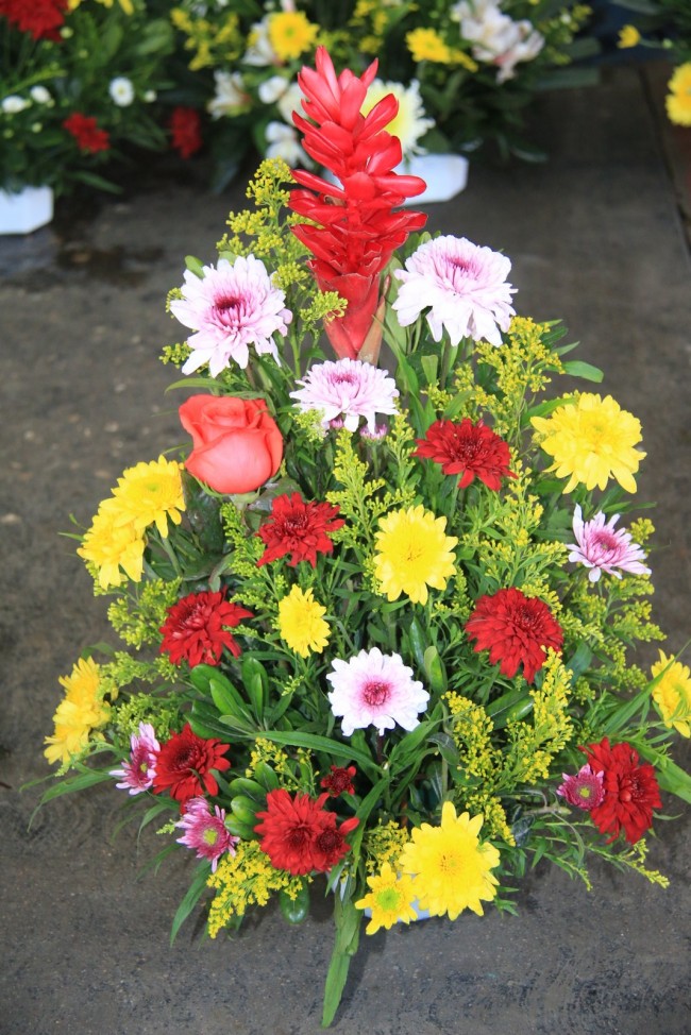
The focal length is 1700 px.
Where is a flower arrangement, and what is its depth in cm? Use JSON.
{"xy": [376, 577], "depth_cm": 97.9}
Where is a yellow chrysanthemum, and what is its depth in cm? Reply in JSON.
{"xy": [451, 865], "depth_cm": 95.6}
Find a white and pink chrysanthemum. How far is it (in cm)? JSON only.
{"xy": [456, 290], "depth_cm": 96.5}
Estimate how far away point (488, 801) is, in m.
1.005
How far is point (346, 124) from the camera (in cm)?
89.6
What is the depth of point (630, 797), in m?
0.974
